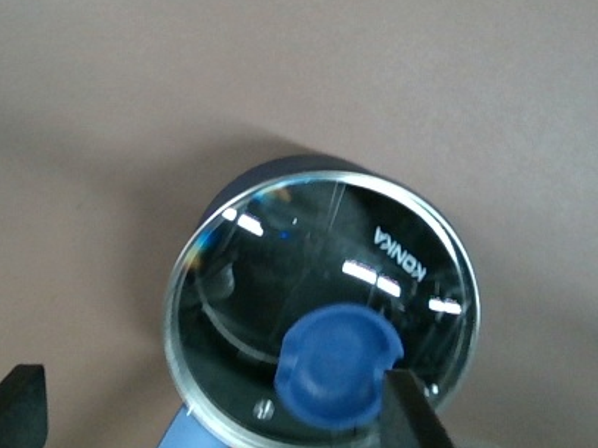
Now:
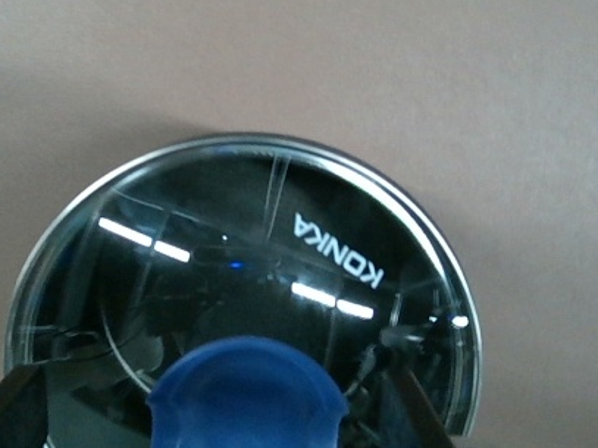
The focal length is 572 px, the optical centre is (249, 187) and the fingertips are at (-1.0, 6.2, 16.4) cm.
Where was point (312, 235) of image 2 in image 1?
[385, 243]
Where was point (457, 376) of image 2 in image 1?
[460, 343]
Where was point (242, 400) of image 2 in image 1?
[342, 341]
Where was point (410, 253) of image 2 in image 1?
[444, 260]
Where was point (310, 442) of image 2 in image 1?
[375, 371]
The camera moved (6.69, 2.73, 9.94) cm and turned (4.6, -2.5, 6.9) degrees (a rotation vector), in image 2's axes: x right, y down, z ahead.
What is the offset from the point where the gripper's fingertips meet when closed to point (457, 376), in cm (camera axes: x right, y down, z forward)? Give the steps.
Match in image 1: (460, 343)
Lens distortion: small
Corrected for the turn = (460, 343) rotated by (-4.6, 2.5, -6.9) degrees = (515, 367)
Shift in x = 515 - 457 = 58 px
Pixels from centre = 515 - 249 = 266 px
Depth = (focal length * move right - pixels from centre * move ahead) / shift = (572 * 6.69 - 266 * 9.94) / 58 = (3826.68 - 2644.04) / 58 = 1182.64 / 58 = 20.4 cm
Right of the camera = (x - centre x) * depth / focal length = (457 - 249) * 20.4 / 572 = 7.4 cm
Down from the camera = (y - centre y) * depth / focal length = (376 - 187) * 20.4 / 572 = 6.7 cm
From the fingertips = (right, down, depth) - fingertips = (7.4, 6.7, 20.4) - (-1.0, 6.2, 16.4) = (8.4, 0.5, 4.0) cm
Would closing now pinch that exact spot? no
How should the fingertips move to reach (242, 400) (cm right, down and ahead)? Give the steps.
Match in image 1: (342, 341)
Lens distortion: small
Corrected for the turn = (342, 341) rotated by (-4.6, 2.5, -6.9) degrees = (392, 379)
Shift in x = 392 - 242 = 150 px
Pixels from centre = 392 - 249 = 143 px
Depth = (focal length * move right - pixels from centre * move ahead) / shift = (572 * 6.69 - 143 * 9.94) / 150 = (3826.68 - 1421.42) / 150 = 2405.26 / 150 = 16.0 cm
Right of the camera = (x - centre x) * depth / focal length = (242 - 249) * 16.0 / 572 = -0.2 cm
Down from the camera = (y - centre y) * depth / focal length = (400 - 187) * 16.0 / 572 = 6.0 cm
From the fingertips = (right, down, depth) - fingertips = (-0.2, 6.0, 16.0) - (-1.0, 6.2, 16.4) = (0.8, -0.2, -0.4) cm
Would closing now pinch that exact spot? yes
